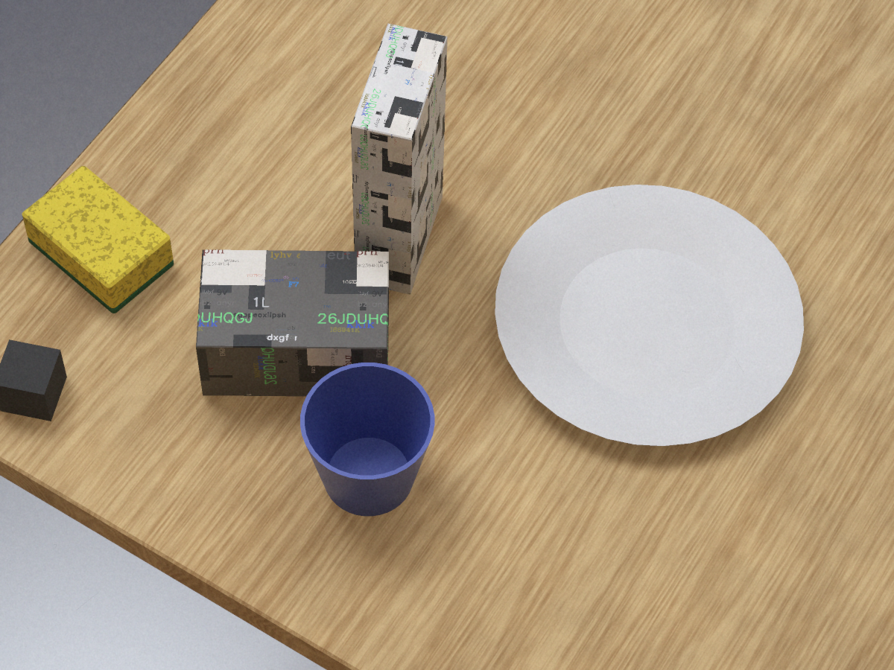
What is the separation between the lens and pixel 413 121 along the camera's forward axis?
4.896 ft

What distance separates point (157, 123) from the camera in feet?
5.651

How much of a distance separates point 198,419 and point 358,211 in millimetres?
184

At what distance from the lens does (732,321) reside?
64.33 inches

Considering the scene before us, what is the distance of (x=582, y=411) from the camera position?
5.184 ft

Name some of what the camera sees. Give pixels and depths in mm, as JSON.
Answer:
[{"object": "box", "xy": [288, 318], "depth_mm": 1554}, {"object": "sponge", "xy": [98, 239], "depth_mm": 1621}]

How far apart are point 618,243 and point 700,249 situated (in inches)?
2.37

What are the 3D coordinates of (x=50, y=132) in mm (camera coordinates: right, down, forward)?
(-483, -247, 2762)

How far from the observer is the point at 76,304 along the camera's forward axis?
163.6cm

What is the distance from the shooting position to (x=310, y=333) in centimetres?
154.8

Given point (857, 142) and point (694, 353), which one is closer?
point (694, 353)

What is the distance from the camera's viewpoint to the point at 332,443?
5.125ft

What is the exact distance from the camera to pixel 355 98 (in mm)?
1739

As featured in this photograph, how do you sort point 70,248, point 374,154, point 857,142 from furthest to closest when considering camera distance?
point 857,142 > point 70,248 > point 374,154

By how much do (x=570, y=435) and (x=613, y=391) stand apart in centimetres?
4.6

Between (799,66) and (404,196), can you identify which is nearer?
(404,196)

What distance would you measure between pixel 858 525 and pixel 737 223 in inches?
9.77

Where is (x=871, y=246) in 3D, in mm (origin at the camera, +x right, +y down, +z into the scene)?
(313, -66, 1676)
